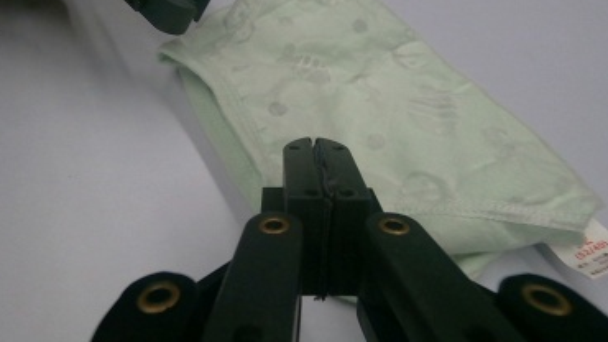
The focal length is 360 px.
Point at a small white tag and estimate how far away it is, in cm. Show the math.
Position in the image: (597, 247)
Endpoints: (578, 271), (607, 228)
Size in pixels = √((607 − 578)² + (271 − 228)²) = 52 px
Actual size ≈ 1.7 cm
Depth = focal length × actual size / size in pixels = 360 × 1.7 / 52 = 11.8 cm
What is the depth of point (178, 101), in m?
0.184
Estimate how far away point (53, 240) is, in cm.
13.5
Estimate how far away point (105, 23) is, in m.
0.223
